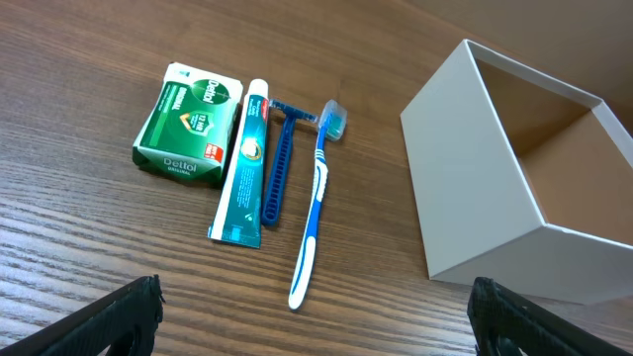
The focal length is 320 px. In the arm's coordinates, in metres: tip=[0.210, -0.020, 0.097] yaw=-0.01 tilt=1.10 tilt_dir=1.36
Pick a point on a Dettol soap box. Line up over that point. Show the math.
Dettol soap box: at (181, 142)
Going straight down, the gripper lands at: (242, 343)
Gap right in the picture ≈ -0.059 m
Gap up in the picture ≈ 0.109 m
Picture right, in the arm's axes = (cos(yaw), sin(yaw)) = (cos(-0.01), sin(-0.01)) = (1.000, -0.010)
Picture up, in the arm's axes = (-sin(yaw), cos(yaw)) = (0.010, 1.000)
Move = gap right × picture right + gap up × picture up = -0.059 × (1.000, -0.010) + 0.109 × (0.010, 1.000) = (-0.058, 0.110) m
Goal = tip + move = (0.210, -0.020) + (-0.058, 0.110) = (0.152, 0.090) m
Distance to move = √((-0.058)² + 0.110²) = 0.124 m
Lined up already (within 0.02 m)? 0.124 ≥ 0.02, so no
